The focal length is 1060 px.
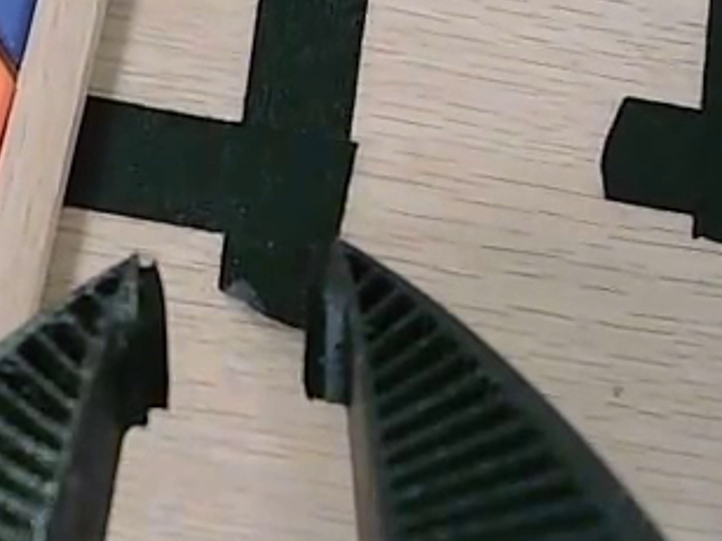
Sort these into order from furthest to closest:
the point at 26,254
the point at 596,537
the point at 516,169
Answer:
the point at 516,169 > the point at 26,254 > the point at 596,537

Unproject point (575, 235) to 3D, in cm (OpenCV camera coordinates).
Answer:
(3.6, -0.6, 18.4)

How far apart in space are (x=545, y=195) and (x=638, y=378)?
0.033 metres

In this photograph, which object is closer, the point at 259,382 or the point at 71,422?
the point at 71,422

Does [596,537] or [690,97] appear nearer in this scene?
[596,537]

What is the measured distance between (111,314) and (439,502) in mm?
43

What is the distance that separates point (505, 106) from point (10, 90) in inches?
3.26

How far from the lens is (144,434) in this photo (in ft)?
0.555

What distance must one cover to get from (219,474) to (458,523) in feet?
0.281

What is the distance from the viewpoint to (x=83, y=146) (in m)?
0.170

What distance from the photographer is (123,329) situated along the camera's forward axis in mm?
114

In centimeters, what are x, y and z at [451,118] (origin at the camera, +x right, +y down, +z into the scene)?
(1.5, -2.6, 18.2)

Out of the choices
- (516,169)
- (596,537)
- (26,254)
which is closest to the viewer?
(596,537)

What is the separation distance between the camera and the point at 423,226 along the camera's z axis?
18.0 centimetres

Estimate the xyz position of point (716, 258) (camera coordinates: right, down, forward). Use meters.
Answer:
(0.059, -0.002, 0.188)

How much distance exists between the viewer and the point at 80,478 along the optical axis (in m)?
0.100

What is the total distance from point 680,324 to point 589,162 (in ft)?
0.100

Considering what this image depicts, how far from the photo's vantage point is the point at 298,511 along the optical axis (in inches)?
6.80

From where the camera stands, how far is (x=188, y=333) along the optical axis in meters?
0.171

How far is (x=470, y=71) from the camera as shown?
0.183 metres

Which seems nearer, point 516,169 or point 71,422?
point 71,422

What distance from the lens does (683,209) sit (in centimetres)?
18.8
